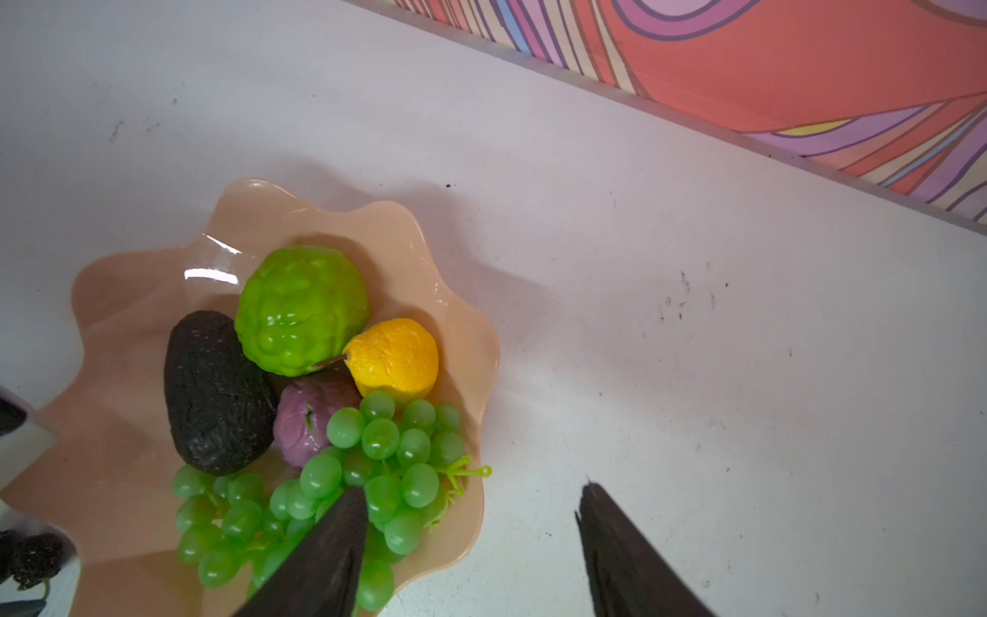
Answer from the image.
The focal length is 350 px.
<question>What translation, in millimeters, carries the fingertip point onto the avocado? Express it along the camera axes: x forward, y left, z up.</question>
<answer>(96, 141, 6)</answer>
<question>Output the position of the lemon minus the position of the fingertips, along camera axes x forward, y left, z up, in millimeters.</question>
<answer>(101, 44, 23)</answer>
